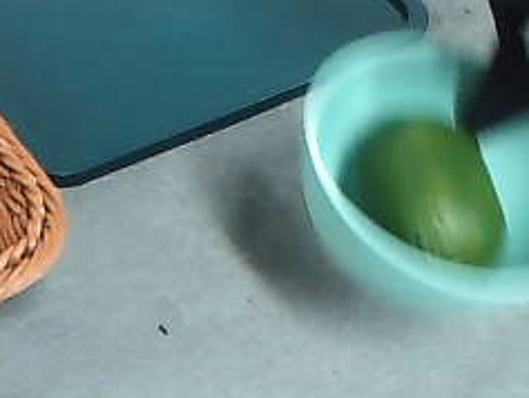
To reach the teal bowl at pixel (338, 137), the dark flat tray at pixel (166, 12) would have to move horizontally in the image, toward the right.
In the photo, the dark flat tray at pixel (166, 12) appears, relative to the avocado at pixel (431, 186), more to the left.
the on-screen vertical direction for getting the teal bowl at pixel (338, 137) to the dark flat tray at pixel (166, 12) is up
